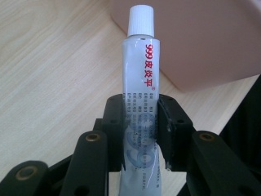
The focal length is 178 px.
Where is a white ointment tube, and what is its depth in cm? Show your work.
Pixel: (140, 82)
Opposite edges: (124, 100), (157, 100)
Size in pixels = 157 - 124 = 33 px
Physical size: about 1.8 cm
Distance = focal length * physical size / size in pixels = 178 * 1.8 / 33 = 9.7 cm
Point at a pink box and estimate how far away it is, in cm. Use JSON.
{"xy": [202, 40], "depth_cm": 13.3}
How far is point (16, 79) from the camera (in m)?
0.179
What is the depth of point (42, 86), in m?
0.184
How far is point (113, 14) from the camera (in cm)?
19.6
